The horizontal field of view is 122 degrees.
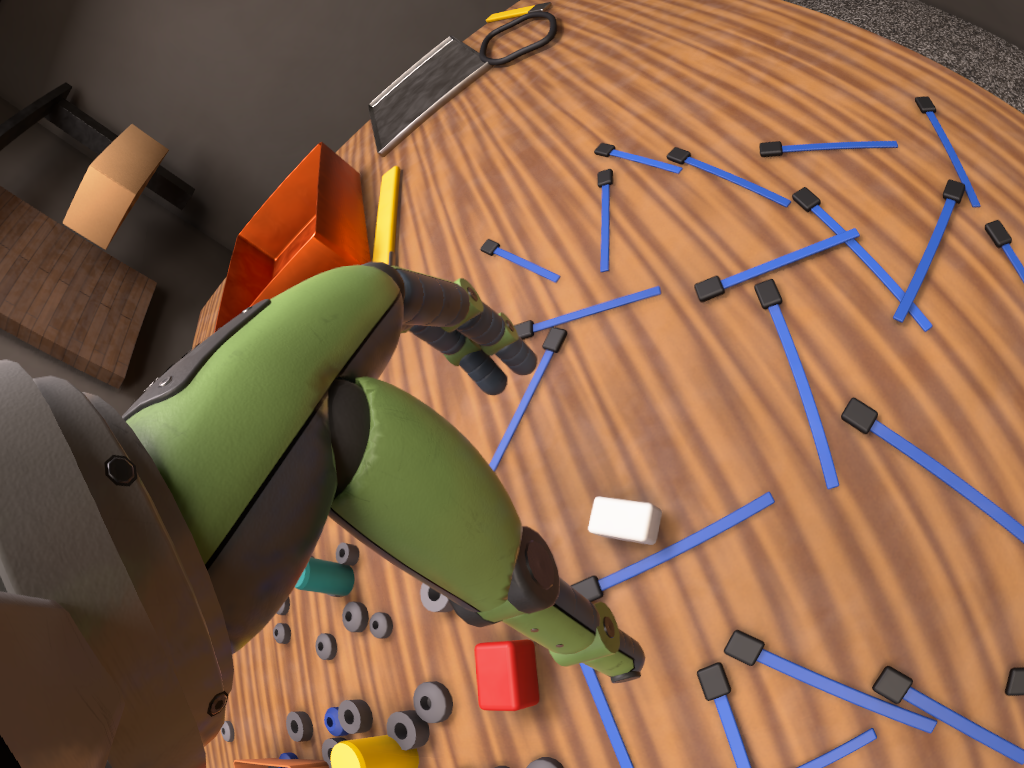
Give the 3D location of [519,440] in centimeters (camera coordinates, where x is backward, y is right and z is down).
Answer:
(-46.6, 0.7, 5.5)

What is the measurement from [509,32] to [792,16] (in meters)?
0.71

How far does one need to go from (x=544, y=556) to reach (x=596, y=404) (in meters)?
0.33

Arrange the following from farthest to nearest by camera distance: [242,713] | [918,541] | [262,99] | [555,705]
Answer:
[262,99] → [242,713] → [555,705] → [918,541]

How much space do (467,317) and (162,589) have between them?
0.15 metres

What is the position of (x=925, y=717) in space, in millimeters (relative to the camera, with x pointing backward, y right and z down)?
(-177, 275, 222)

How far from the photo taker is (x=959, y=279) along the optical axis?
0.885 feet

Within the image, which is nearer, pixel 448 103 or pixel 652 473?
pixel 652 473

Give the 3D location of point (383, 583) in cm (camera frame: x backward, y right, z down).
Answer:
(-48.9, -14.3, 22.2)

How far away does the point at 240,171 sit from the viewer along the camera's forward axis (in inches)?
80.78

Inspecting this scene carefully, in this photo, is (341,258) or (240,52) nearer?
(341,258)

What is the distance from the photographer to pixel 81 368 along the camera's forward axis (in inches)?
46.61

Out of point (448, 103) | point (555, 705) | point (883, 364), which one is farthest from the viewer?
point (448, 103)

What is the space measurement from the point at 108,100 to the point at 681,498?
109.68 inches

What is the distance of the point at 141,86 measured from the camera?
149.0 cm

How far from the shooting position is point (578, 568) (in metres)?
0.38

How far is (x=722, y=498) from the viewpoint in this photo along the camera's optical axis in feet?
1.10

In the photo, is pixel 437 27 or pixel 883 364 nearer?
pixel 883 364

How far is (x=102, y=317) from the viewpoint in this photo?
1.30m

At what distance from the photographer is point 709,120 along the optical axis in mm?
491

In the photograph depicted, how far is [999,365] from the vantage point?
23.1 centimetres

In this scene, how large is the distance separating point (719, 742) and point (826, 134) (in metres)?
0.58

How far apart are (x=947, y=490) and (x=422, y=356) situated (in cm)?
57.1
